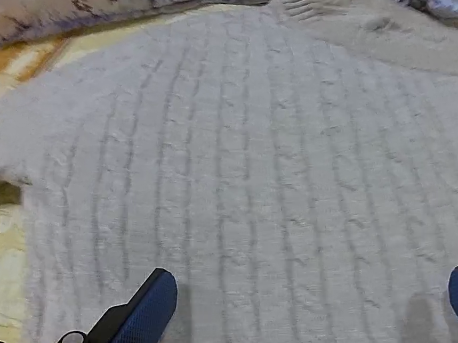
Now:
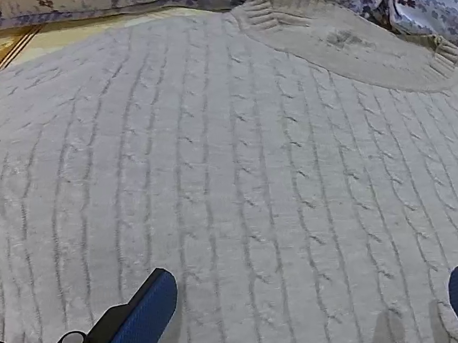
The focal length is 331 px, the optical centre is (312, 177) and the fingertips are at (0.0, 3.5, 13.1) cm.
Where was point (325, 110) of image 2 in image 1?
[365, 96]
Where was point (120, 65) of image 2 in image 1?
[159, 61]
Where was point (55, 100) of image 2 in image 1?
[96, 96]
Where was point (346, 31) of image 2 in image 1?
[385, 18]
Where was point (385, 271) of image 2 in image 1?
[427, 255]
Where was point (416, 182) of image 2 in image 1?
out of view
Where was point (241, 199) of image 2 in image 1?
[281, 183]
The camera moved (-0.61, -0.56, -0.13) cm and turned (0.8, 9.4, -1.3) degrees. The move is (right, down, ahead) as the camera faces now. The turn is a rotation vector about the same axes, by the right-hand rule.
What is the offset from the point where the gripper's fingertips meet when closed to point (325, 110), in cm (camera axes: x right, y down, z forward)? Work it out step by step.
In image 1: (365, 96)
Lens distortion: too large to triangulate
Depth ~ 19.3 cm
Right of the camera = (x - centre x) * depth / focal length = (325 - 312) * 19.3 / 331 = 0.8 cm
Down from the camera = (y - centre y) * depth / focal length = (110 - 177) * 19.3 / 331 = -3.9 cm
From the fingertips = (right, down, depth) - fingertips = (0.8, -3.9, 19.3) - (0.0, 3.5, 13.1) = (0.8, -7.4, 6.2) cm
Would the fingertips close on that exact spot? no
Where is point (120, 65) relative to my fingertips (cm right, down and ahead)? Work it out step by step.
In image 1: (159, 61)
Lens distortion: too large to triangulate
Depth ~ 16.5 cm
Right of the camera ~ -11.5 cm
Down from the camera ~ -6.7 cm
From the fingertips = (right, down, depth) - fingertips = (-11.5, -6.7, 16.5) - (0.0, 3.5, 13.1) = (-11.5, -10.2, 3.4) cm
Would the fingertips close on that exact spot? no
